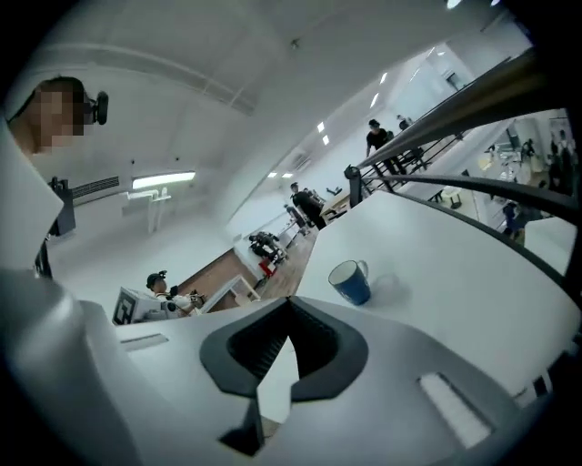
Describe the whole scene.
A tilted wide-angle view shows a bright indoor workspace with white walls and ceiling lights, with a dark gripper in the foreground. A blue mug with a pale interior sits on a white table near a dark railing. Several people are around the room, including one close by on the left wearing a device on their head.

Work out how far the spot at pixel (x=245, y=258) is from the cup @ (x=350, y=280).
Measured in 3D, the distance from the spot at pixel (x=245, y=258) to the cup @ (x=350, y=280) is 4.25 meters.

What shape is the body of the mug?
Roughly cylindrical.

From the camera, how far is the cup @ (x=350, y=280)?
The camera sees the cup @ (x=350, y=280) at a depth of 0.26 meters.

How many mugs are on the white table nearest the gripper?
One.

